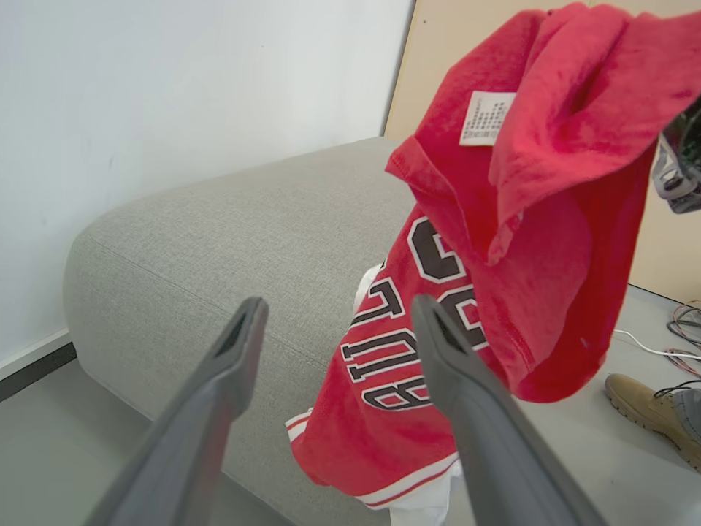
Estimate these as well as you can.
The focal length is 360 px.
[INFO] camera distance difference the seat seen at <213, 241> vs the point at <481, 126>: 254 millimeters
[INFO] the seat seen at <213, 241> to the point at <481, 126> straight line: 347 millimeters
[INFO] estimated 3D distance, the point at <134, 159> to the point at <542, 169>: 694 millimeters
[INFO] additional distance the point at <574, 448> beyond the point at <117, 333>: 350 millimeters
